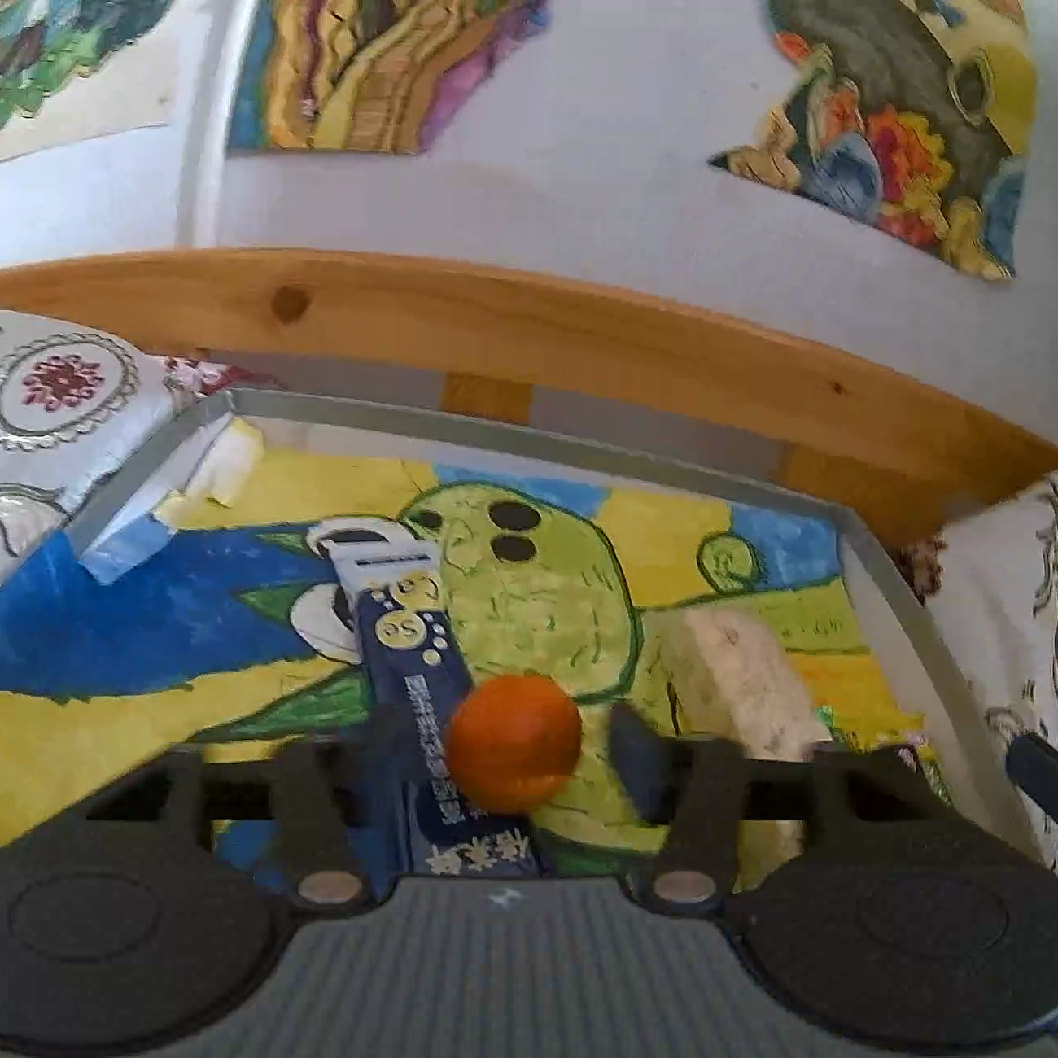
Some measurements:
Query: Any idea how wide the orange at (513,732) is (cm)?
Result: 3.2 centimetres
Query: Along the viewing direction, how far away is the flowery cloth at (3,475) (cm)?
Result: 17.0 centimetres
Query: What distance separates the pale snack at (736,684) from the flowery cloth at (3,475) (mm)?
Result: 279 millimetres
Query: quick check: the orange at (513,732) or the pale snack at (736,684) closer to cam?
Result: The orange
